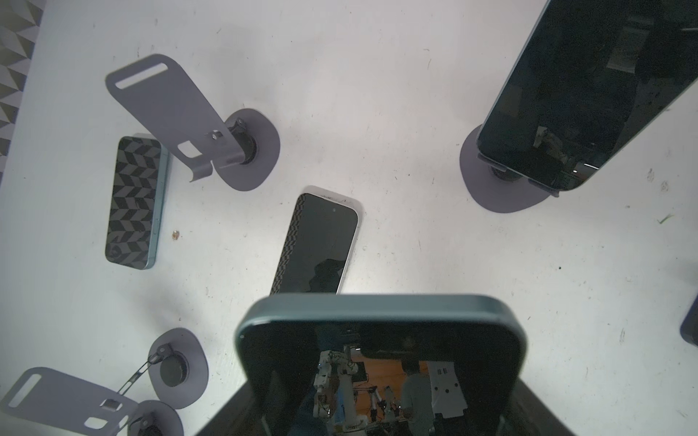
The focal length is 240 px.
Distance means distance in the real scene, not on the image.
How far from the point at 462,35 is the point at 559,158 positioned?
16.5 cm

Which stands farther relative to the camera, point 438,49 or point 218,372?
point 218,372

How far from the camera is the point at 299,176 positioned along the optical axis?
0.868ft

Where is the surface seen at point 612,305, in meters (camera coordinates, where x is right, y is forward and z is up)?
(0.198, 0.203, -0.058)

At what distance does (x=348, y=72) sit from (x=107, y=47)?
35.1cm

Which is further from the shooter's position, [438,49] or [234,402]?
[438,49]

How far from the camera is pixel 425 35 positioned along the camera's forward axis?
0.244 meters

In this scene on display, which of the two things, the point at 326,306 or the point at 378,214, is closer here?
the point at 326,306

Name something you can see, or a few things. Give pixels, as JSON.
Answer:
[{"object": "teal-edged black phone", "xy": [377, 340]}]

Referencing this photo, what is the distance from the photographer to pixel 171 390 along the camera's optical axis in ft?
0.928

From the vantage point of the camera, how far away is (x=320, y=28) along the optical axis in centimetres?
26.8

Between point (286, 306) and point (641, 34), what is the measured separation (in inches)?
6.80

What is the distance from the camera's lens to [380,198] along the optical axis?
9.67 inches

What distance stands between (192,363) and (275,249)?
0.161 metres

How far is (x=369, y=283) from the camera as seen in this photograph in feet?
0.800

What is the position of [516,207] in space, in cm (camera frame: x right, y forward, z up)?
(12.7, 22.0, 1.9)

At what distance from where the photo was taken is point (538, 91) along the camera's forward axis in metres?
0.133

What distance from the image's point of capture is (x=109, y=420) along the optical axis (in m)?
0.216
